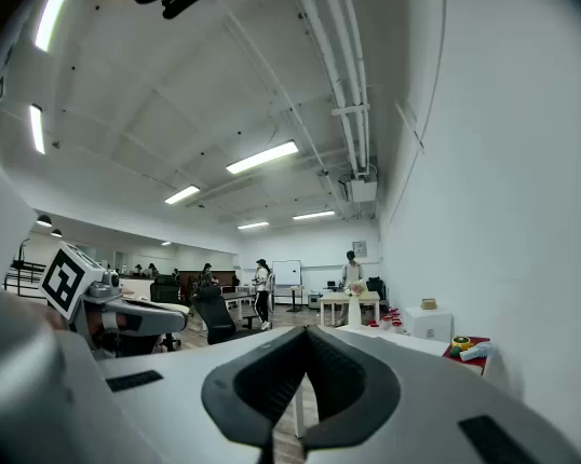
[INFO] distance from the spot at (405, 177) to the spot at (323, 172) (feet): 4.7
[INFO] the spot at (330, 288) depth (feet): 18.1
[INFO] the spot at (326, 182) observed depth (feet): 14.2
